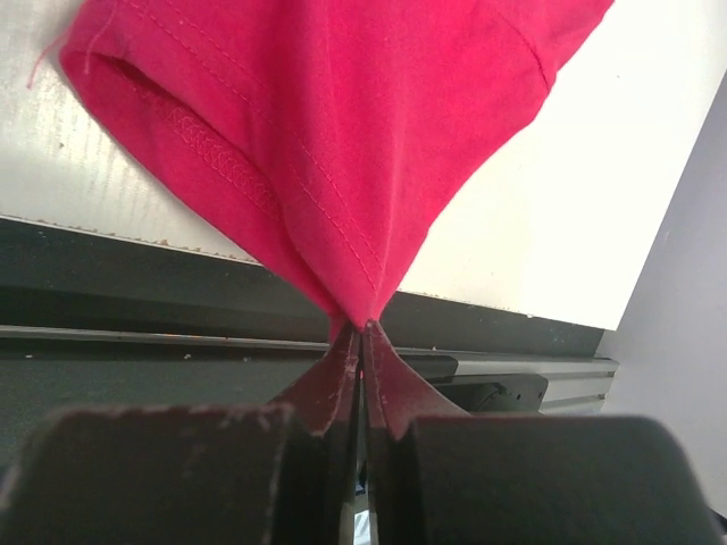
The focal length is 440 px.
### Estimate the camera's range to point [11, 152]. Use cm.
It's 11.3cm away.

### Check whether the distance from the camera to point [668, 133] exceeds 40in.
No

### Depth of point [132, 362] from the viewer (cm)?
14.8cm or so.

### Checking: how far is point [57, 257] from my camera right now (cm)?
Point [57, 257] sits about 13.1cm away.

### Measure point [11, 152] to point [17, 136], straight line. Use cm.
Around 0.4cm, point to point.

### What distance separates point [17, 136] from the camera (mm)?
Maybe 112mm.

